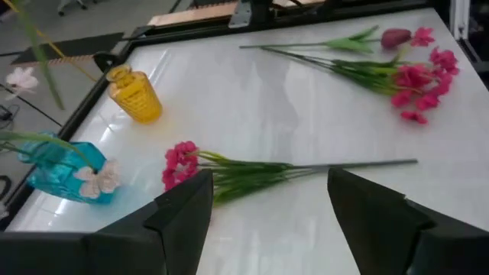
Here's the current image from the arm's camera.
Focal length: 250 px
Operator: Which way to the magenta sprig near column 177, row 154 from the tool tip, left or right?
Robot: left
Operator: my fingertips and the yellow vase near column 134, row 93, less than 600 millimetres apart?
Robot: yes
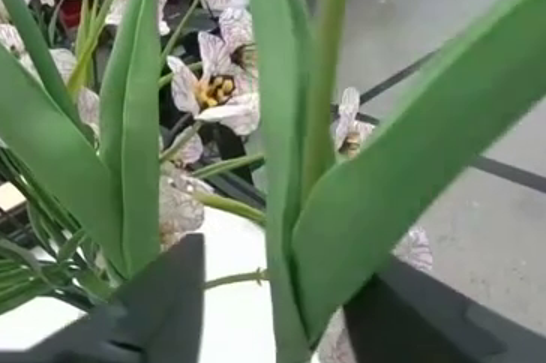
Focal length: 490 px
Operator: my fingertips and the green tulip stem near column 284, row 345, less than 37 millimetres apart?
Robot: yes
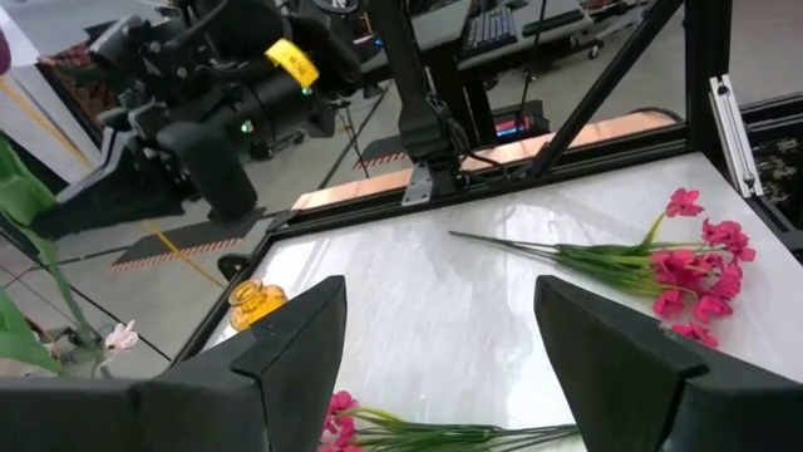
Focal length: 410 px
Operator: my fingertips and the yellow vase near column 256, row 301, less than 200 millimetres apart?
Robot: no
